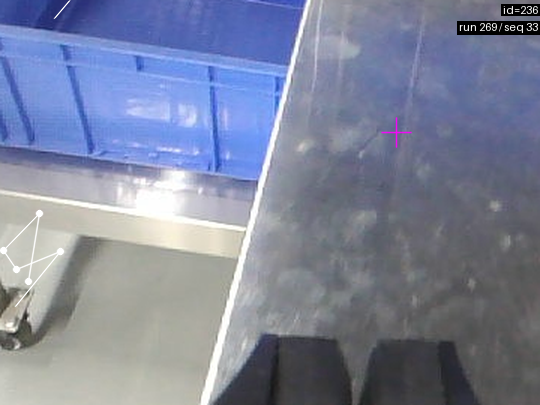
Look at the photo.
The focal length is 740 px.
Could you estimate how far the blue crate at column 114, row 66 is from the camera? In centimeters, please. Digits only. 68.2
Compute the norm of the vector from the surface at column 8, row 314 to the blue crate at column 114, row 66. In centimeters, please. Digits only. 45.8
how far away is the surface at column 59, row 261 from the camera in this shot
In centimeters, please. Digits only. 110.7
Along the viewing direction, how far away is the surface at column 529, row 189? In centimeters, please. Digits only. 27.6
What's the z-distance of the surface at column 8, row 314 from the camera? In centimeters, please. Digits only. 99.6
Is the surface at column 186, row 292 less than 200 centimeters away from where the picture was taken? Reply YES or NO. YES.
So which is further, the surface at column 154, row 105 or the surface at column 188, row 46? surface at column 188, row 46
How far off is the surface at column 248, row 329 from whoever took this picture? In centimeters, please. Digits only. 23.7
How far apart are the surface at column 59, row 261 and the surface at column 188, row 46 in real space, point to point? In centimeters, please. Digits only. 40.6
